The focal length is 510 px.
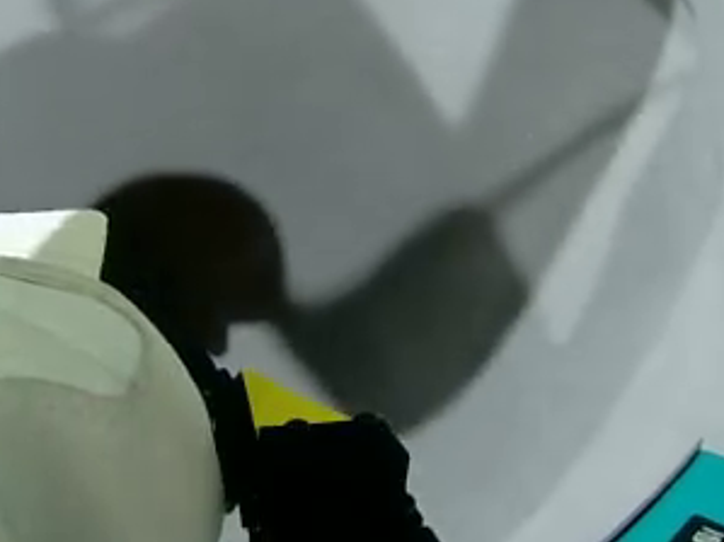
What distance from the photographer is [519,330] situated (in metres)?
0.23

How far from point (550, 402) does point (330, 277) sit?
0.15m

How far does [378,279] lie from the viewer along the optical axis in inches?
7.50

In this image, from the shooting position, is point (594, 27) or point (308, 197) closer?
point (308, 197)

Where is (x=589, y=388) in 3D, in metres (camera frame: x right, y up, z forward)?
(0.132, -0.069, 0.266)

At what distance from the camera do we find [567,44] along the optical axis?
9.10 inches

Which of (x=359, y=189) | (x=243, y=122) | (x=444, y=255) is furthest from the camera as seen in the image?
(x=444, y=255)

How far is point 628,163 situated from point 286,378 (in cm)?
22.0

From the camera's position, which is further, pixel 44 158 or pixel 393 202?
pixel 393 202

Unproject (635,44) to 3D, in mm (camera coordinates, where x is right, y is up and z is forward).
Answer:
(180, 124, 264)

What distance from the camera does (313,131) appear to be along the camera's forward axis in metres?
0.17

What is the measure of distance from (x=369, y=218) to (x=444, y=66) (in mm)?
71

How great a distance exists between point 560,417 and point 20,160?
0.896 feet

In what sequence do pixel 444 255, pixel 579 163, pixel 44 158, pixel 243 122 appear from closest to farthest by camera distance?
pixel 44 158, pixel 243 122, pixel 444 255, pixel 579 163

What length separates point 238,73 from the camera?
0.16 m

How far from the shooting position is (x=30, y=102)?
0.417 feet

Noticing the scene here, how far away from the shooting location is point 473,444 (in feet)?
0.74

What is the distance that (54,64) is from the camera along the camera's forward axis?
0.13 meters

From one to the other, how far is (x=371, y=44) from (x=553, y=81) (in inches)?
4.05

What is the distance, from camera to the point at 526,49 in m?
0.22

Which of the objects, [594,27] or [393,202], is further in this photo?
[594,27]

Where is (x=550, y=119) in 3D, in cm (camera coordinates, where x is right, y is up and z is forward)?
(9.3, 6.6, 22.7)

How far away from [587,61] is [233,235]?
206 mm
